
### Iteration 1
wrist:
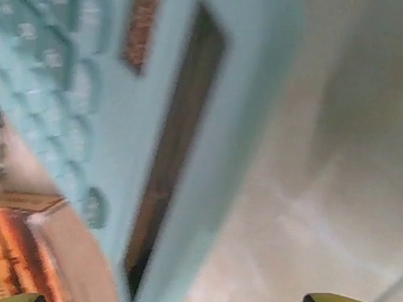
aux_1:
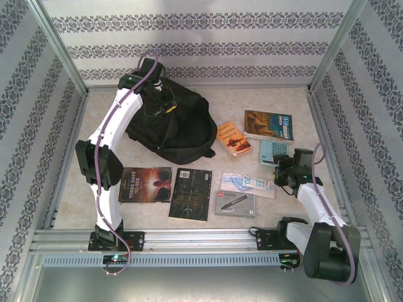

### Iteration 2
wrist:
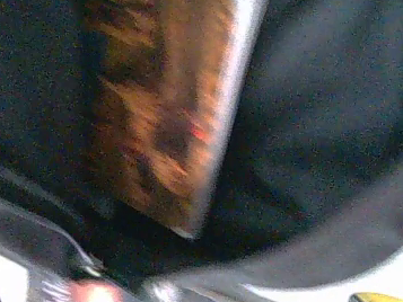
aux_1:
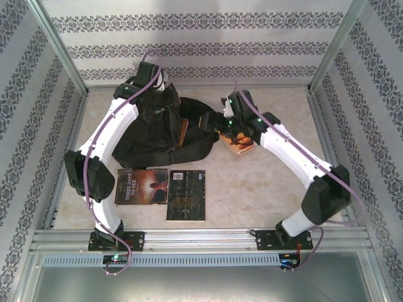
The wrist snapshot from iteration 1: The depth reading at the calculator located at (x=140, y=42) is 10.5 cm.
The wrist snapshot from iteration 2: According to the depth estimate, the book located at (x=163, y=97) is 28.6 cm from the camera.
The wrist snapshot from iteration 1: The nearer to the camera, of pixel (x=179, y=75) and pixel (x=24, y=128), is pixel (x=179, y=75).
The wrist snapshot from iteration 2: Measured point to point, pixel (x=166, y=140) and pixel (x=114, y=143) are 4.9 cm apart.
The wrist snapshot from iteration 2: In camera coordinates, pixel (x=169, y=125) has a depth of 28.7 cm.
